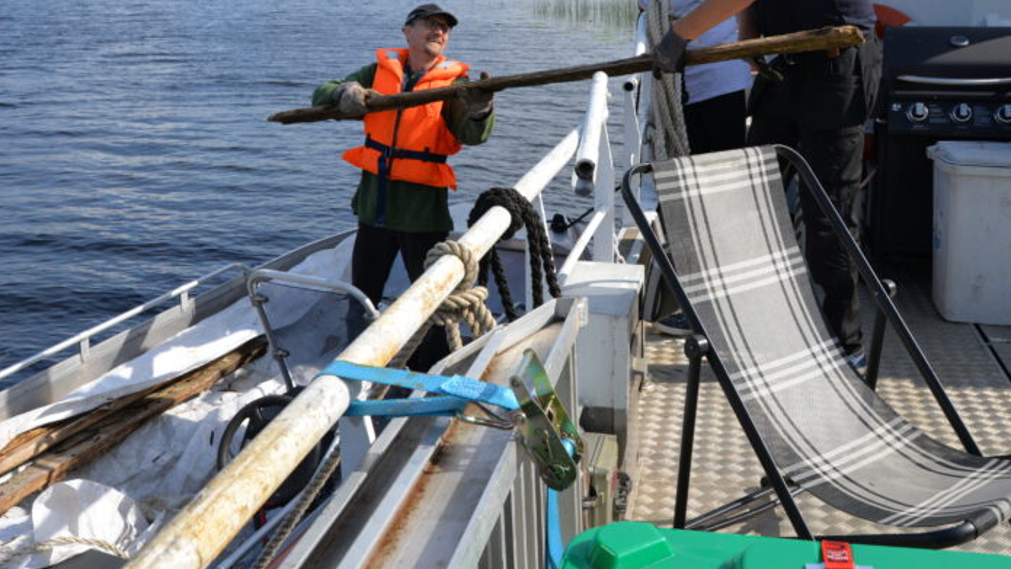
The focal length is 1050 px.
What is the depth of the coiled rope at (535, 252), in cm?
267.2
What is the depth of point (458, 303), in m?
2.139
